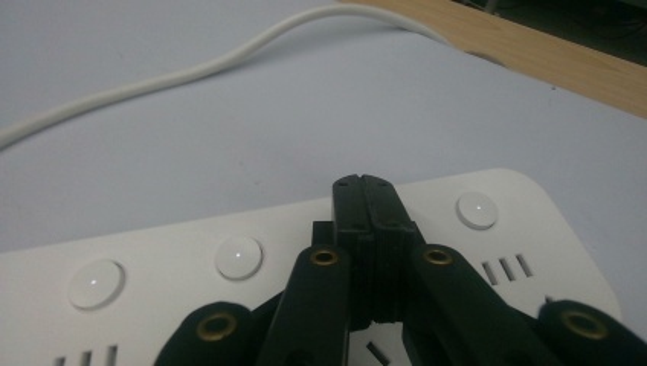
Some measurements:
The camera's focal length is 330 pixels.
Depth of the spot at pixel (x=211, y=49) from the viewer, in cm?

20.6

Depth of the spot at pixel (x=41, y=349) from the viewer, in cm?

8.8

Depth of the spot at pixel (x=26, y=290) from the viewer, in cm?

9.6

